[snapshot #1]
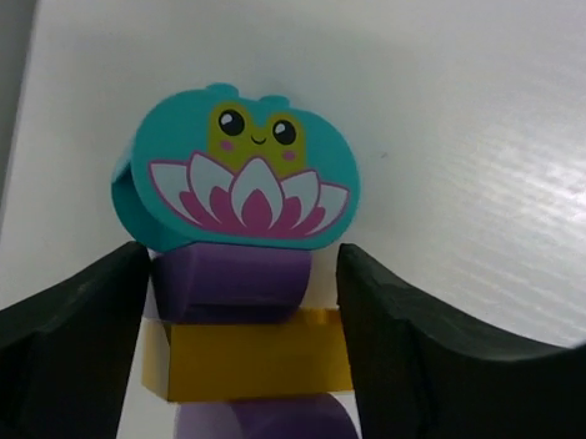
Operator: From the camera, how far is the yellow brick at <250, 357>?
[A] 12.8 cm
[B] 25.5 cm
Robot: A
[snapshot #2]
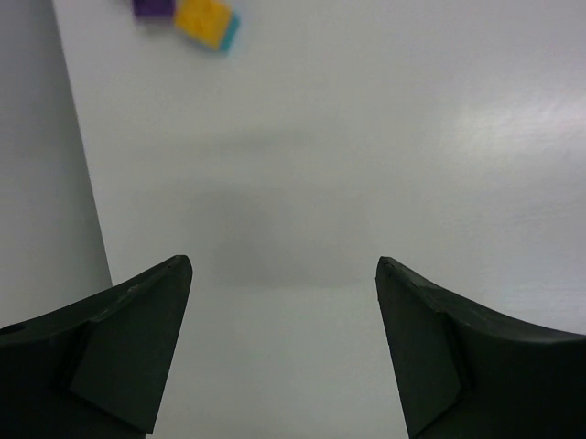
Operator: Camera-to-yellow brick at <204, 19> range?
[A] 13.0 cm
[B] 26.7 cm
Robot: B
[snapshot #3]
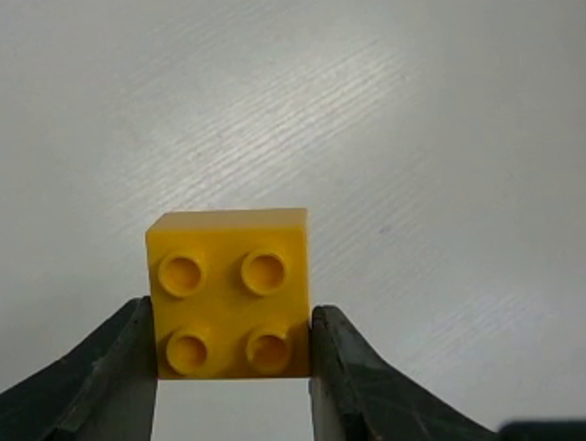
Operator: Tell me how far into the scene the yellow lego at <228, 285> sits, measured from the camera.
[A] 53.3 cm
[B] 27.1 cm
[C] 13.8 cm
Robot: C
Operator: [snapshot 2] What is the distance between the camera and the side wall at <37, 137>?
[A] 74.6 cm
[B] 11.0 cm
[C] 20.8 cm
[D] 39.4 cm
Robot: D
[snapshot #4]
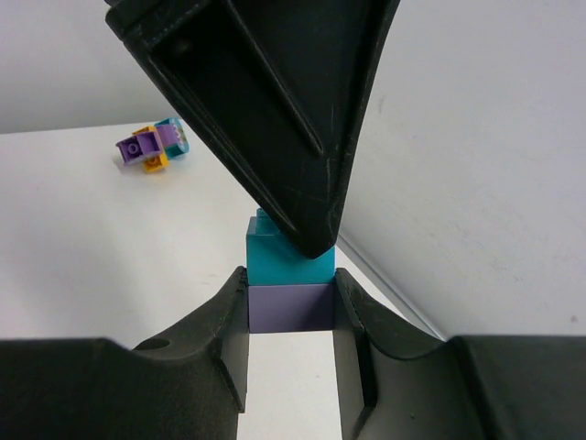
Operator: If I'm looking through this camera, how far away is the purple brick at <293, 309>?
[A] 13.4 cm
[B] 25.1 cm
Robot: A
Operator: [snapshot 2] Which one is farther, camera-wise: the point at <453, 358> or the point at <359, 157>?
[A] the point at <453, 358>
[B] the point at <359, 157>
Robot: B
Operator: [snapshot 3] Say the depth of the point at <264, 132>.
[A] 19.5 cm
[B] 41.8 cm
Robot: B
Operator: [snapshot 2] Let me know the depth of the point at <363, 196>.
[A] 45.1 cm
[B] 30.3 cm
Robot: B
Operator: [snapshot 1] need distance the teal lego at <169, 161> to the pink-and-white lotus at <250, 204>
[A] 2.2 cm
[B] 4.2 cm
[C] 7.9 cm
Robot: A
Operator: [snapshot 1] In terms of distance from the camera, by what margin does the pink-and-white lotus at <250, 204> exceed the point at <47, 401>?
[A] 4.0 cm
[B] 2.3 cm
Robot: A
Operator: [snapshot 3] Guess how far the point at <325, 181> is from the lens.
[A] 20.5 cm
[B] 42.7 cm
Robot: B
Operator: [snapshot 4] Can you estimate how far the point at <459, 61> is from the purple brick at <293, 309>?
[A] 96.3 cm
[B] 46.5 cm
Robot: B
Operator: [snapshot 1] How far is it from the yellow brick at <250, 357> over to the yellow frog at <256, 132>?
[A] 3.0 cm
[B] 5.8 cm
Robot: B
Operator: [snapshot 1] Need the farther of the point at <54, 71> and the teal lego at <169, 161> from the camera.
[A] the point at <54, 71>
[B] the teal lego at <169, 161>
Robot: A
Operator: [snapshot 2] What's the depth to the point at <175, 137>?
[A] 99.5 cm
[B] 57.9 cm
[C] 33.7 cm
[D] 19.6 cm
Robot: C
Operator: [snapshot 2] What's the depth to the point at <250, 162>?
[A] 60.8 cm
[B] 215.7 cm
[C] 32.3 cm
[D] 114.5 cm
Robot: C
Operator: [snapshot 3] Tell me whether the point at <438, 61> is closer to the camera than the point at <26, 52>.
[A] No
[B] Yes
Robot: A
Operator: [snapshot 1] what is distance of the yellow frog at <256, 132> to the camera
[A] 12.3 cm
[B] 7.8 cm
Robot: A
